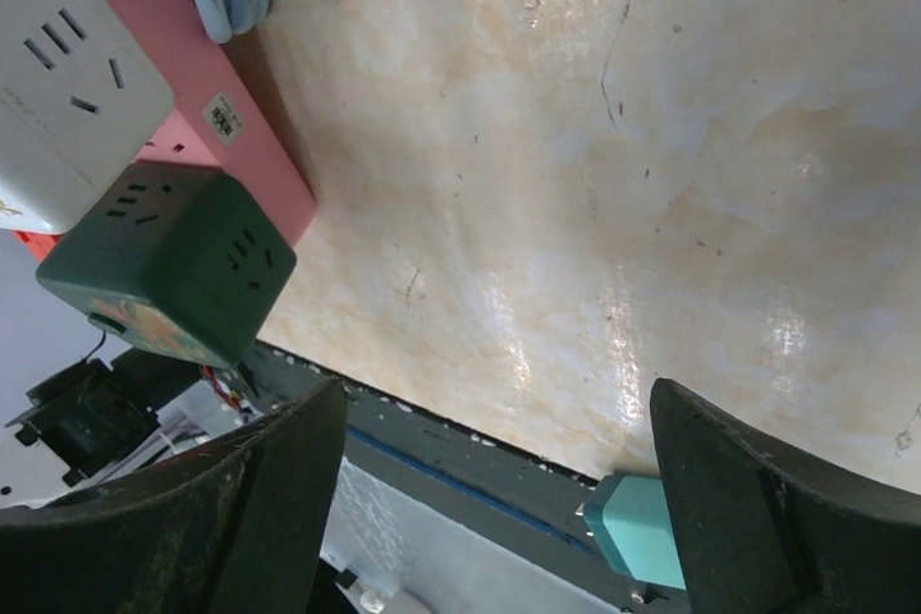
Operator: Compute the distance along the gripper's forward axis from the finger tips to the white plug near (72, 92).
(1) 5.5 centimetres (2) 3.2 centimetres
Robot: (1)
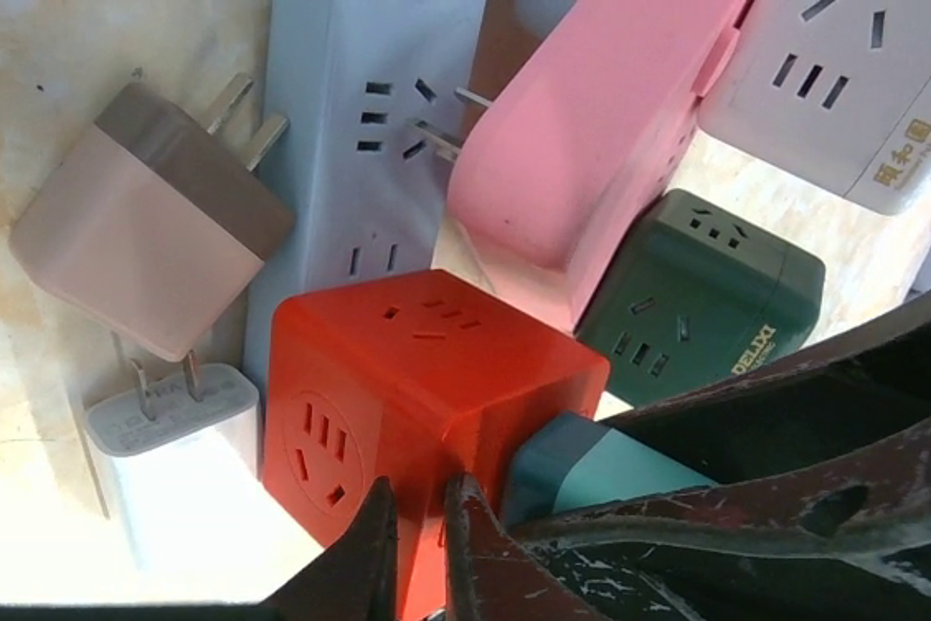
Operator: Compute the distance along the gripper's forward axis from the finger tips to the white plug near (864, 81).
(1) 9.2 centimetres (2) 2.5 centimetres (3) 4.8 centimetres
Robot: (1)
